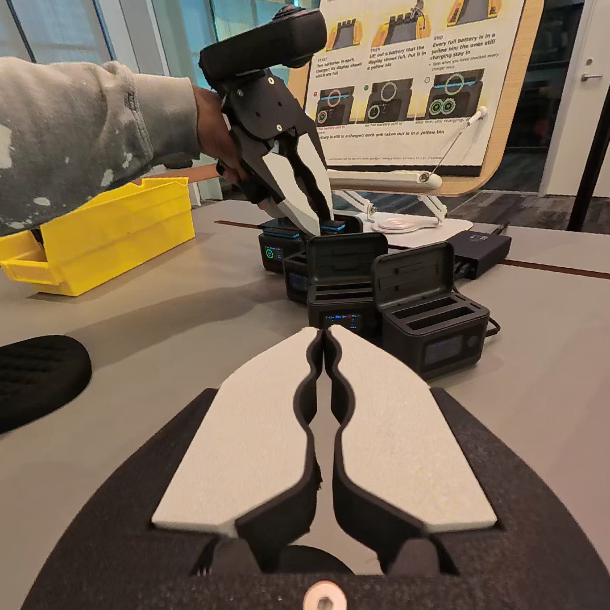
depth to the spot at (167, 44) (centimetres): 411
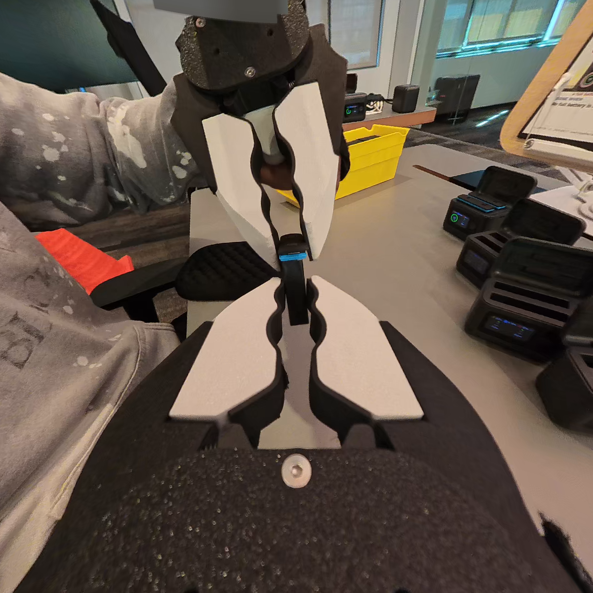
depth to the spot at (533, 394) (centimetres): 21
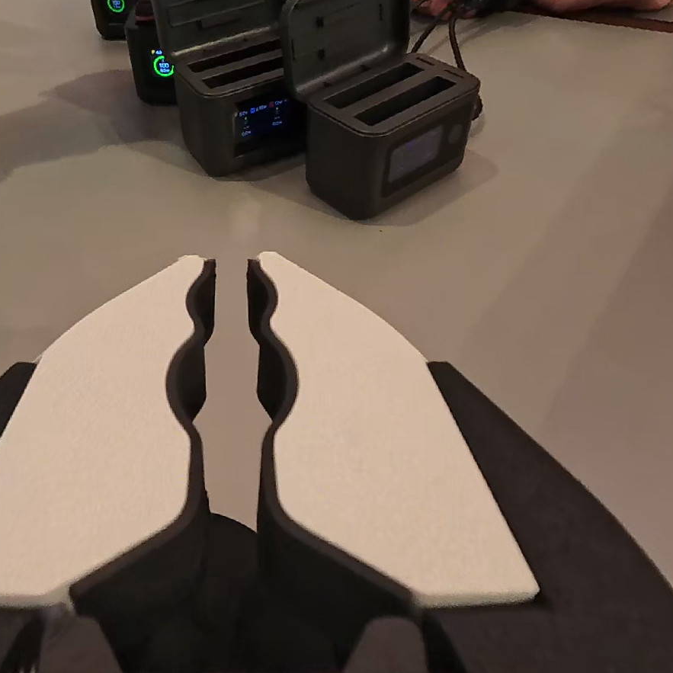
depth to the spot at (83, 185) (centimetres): 31
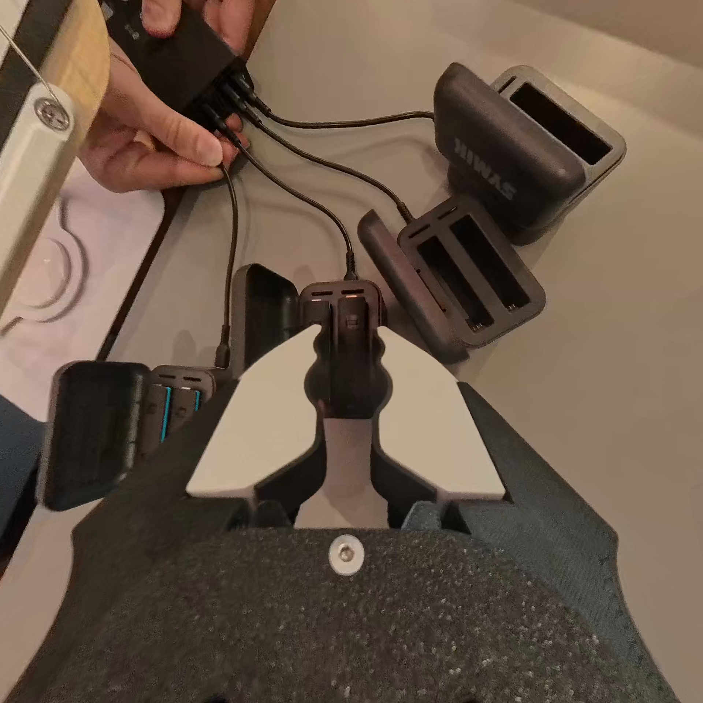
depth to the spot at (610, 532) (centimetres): 17
